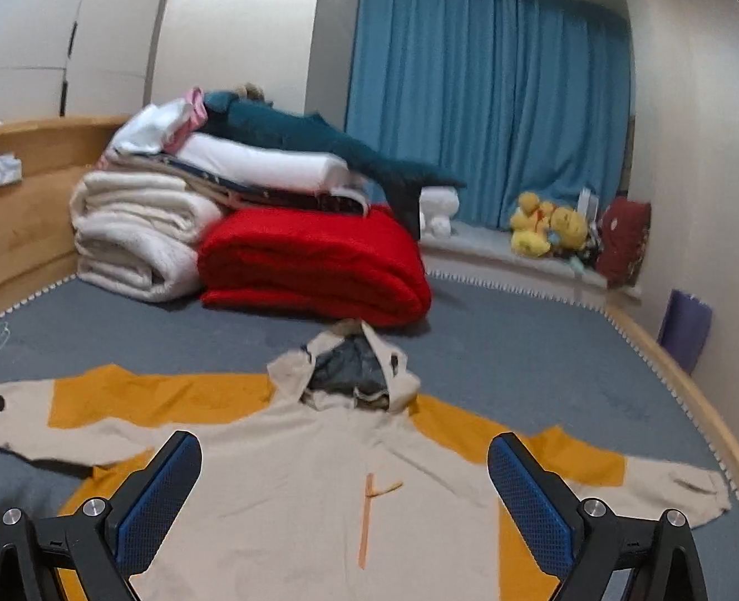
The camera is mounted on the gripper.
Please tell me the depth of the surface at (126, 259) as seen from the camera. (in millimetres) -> 816 mm, roughly.
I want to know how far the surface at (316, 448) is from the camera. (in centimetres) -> The depth is 43.7 cm.
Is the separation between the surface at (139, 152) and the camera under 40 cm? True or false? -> False.
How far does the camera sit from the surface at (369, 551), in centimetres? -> I'd estimate 30.0 cm.
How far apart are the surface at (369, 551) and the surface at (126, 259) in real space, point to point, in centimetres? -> Best guess: 96.3 cm.
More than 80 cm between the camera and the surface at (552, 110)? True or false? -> True.
